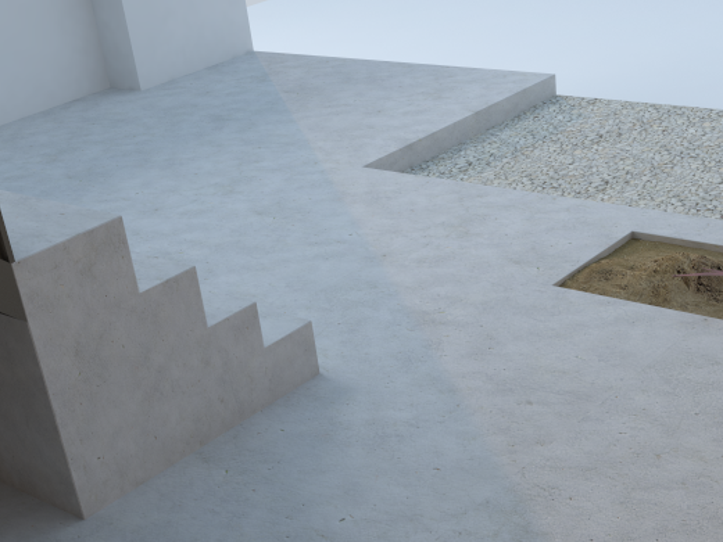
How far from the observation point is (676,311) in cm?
393

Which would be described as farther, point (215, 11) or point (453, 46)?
point (453, 46)

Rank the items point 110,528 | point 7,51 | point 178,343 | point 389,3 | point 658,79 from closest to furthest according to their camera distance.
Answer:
point 110,528 < point 178,343 < point 7,51 < point 658,79 < point 389,3

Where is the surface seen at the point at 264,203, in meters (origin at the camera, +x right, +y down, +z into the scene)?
(-0.42, -0.29, 5.42)

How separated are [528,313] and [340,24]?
897 centimetres

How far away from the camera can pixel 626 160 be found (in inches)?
225

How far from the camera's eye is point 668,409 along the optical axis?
336 cm

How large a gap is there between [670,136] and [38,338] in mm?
3788

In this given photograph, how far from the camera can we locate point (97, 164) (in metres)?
6.30

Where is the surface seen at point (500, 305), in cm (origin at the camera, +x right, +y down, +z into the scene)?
(47, 12, 413)

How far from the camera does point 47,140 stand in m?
6.84

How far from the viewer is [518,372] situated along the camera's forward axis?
12.0 ft

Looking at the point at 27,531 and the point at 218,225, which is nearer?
the point at 27,531

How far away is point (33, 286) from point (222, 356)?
0.68 metres

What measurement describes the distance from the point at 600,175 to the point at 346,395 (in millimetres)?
2333

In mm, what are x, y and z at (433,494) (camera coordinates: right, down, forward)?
(185, 573, 3106)

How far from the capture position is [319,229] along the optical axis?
5030 millimetres

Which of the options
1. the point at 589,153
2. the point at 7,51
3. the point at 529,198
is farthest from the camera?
the point at 7,51

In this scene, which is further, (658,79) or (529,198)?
(658,79)

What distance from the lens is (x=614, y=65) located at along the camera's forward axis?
9.84m

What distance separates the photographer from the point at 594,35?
35.6 feet

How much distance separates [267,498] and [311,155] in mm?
3015

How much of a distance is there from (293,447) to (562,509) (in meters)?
0.83
